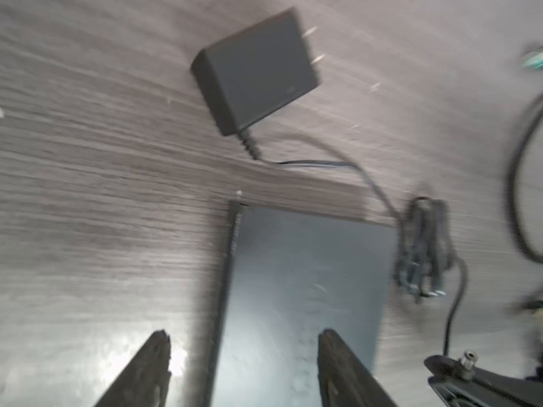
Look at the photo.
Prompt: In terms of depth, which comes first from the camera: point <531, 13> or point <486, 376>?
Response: point <486, 376>

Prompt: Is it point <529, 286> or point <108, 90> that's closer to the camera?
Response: point <108, 90>

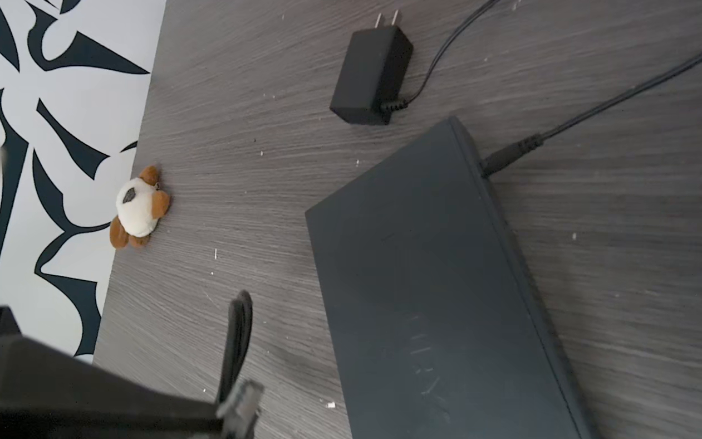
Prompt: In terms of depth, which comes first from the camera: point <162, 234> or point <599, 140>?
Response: point <599, 140>

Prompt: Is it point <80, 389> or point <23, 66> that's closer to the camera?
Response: point <80, 389>

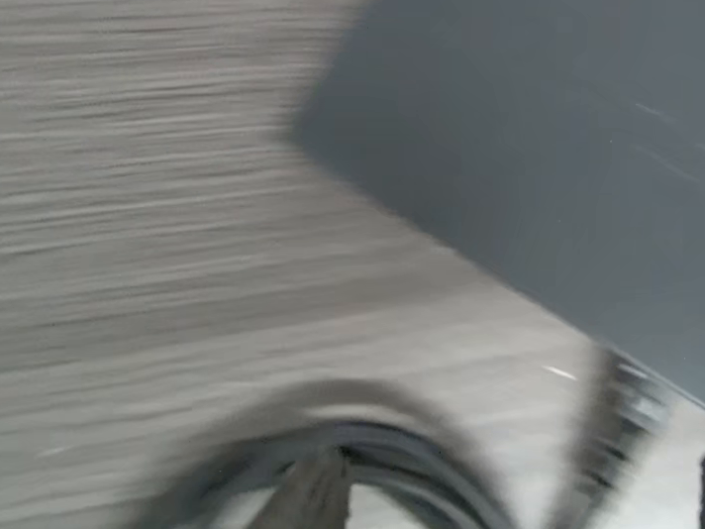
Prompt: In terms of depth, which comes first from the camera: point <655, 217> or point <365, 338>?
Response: point <655, 217>

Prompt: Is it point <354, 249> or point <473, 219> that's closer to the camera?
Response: point <473, 219>

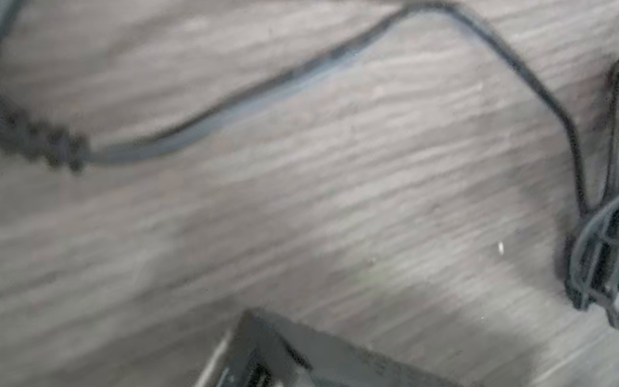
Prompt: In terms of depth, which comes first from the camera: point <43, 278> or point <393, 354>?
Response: point <43, 278>

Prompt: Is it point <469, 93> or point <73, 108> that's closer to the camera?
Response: point <73, 108>

